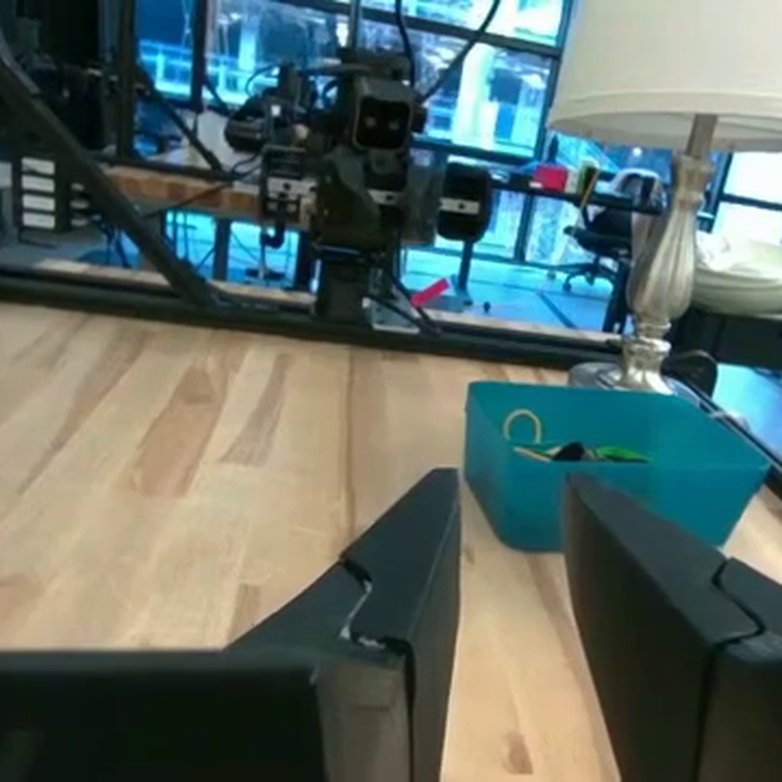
Operator: Compute the lateral displacement of the small blue rectangular plastic bin at (696, 481) from the center of the fingertips. Roughly is fine.
Robot: Probably 137mm right.
Operator: Is the small blue rectangular plastic bin at (696, 481) beyond where the jaws end up after a 390mm advance along their pointing direction?
Robot: no
